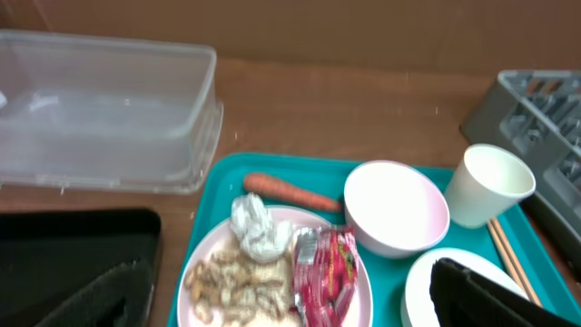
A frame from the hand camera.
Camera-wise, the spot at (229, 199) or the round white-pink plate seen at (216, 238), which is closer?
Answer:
the round white-pink plate seen at (216, 238)
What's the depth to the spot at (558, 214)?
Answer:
about 14.0 in
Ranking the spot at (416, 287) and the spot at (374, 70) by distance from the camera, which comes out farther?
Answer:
the spot at (374, 70)
